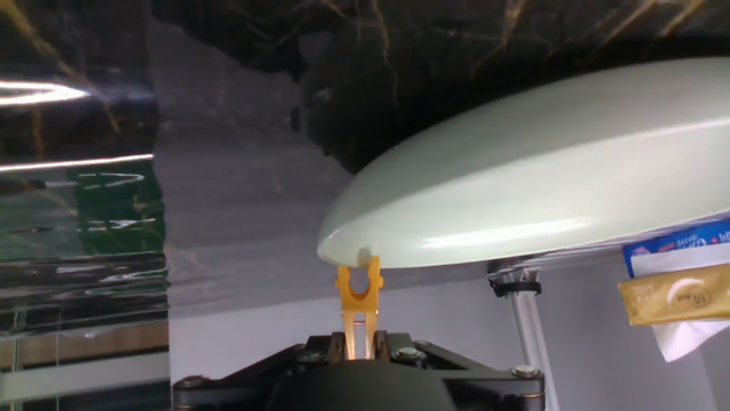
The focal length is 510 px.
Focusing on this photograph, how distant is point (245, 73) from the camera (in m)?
0.126

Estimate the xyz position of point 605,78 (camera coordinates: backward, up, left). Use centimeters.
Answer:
(-12.7, 3.0, -5.8)

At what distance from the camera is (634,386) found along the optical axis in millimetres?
945

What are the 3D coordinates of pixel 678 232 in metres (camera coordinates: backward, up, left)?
(-0.556, -0.034, -0.332)

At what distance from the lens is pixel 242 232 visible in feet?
0.928

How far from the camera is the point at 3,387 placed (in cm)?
165.3

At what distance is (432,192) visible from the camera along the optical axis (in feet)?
0.433

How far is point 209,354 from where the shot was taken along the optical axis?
0.829 m

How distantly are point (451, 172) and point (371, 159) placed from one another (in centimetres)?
7.3

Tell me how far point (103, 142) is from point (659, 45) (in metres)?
0.159

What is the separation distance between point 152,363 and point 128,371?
3.04 inches

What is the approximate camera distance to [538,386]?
4.74 inches

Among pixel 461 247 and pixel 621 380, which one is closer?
pixel 461 247

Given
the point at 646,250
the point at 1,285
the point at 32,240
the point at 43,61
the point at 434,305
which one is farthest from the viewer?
the point at 434,305

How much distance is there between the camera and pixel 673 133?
114 mm

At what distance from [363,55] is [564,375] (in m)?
0.941

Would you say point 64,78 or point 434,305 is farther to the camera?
point 434,305

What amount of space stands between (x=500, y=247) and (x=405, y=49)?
0.617ft

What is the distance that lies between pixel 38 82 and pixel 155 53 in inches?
1.15

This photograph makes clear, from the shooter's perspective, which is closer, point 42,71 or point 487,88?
point 42,71

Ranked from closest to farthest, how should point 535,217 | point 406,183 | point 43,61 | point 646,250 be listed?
point 43,61, point 406,183, point 535,217, point 646,250

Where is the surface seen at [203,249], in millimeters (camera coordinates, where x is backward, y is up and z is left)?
(-310, -29, 99)

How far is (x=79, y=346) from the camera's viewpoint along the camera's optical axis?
5.923 ft
